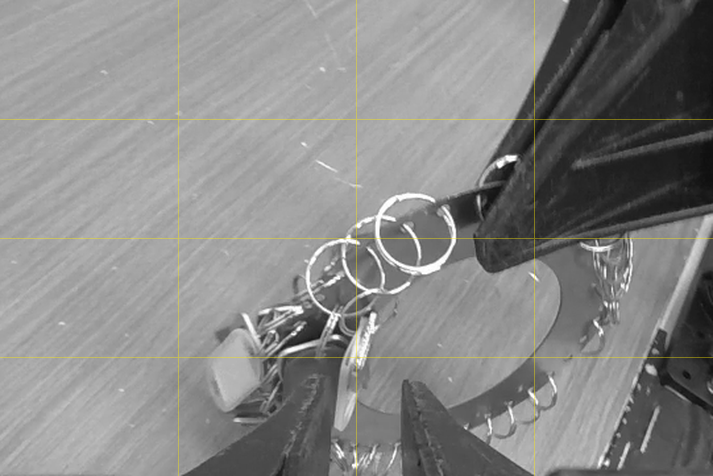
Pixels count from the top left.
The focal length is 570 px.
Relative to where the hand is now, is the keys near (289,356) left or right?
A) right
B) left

B)

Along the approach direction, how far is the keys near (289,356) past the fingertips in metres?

0.025 metres

